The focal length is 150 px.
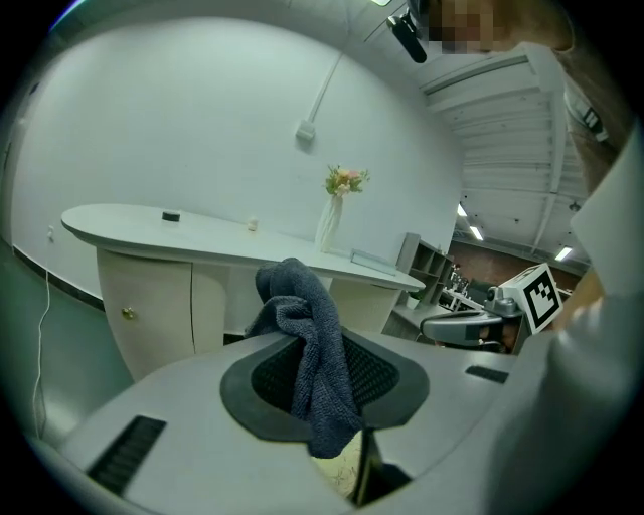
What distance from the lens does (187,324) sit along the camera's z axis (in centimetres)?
26.8

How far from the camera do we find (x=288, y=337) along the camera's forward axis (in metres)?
0.09

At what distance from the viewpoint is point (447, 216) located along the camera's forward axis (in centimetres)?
144.6

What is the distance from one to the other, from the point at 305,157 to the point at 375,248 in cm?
76.8

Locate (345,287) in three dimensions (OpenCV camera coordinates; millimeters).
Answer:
(87, 116, 549)

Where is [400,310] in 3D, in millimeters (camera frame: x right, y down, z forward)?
(640, 443, 1111)

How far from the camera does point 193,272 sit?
26.1 cm

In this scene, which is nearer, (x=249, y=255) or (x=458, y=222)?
(x=249, y=255)

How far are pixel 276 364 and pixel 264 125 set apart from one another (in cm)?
93.2

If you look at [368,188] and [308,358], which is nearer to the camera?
[308,358]

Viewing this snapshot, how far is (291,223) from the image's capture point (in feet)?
2.61

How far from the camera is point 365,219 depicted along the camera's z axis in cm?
98.0

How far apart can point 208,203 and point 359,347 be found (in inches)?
32.46

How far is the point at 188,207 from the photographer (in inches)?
22.26

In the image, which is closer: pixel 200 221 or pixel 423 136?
pixel 200 221

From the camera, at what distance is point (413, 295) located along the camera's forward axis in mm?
1233

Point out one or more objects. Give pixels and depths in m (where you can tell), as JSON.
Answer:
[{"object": "seat", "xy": [338, 470]}, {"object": "cloth", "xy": [311, 352], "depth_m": 0.089}]

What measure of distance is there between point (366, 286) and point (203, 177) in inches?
33.69
